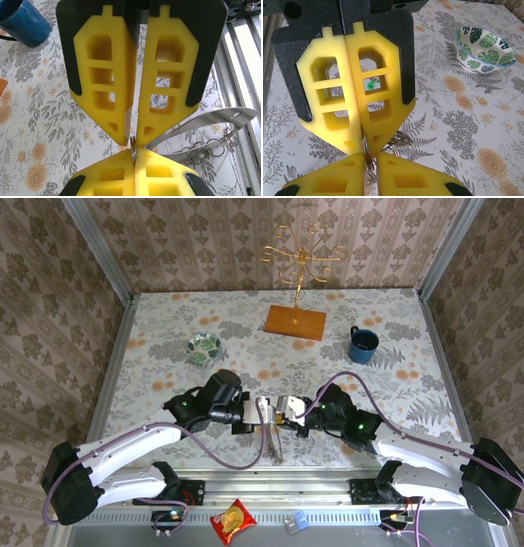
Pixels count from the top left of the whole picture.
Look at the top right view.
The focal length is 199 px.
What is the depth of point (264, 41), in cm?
36.1
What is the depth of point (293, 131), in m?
0.26
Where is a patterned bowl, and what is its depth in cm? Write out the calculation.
Pixel: (486, 51)
Edges: (456, 47), (516, 55)
Size in the image = √((516 − 456)² + (55 − 47)²) = 61 px
Real size ≈ 11.8 cm
Depth = focal length × real size ÷ size in the image = 199 × 11.8 ÷ 61 = 38.5 cm
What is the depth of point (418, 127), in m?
0.30
